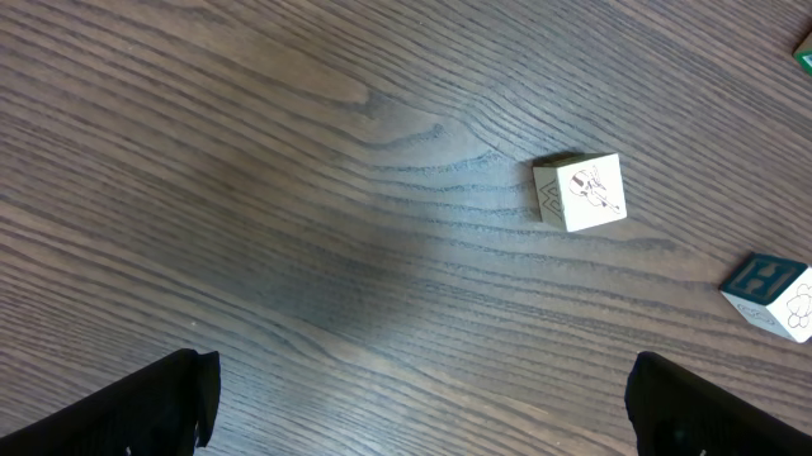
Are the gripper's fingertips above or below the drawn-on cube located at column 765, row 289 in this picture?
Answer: below
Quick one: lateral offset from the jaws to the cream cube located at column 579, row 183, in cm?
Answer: 7.9 cm right
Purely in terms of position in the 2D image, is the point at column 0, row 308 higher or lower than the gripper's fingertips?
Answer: higher
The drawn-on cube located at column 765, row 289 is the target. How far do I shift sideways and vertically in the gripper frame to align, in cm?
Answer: 18.9 cm right; 5.1 cm down
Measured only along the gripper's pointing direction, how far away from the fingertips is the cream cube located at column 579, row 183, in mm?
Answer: around 108 mm
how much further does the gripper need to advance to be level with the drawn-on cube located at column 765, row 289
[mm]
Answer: around 109 mm
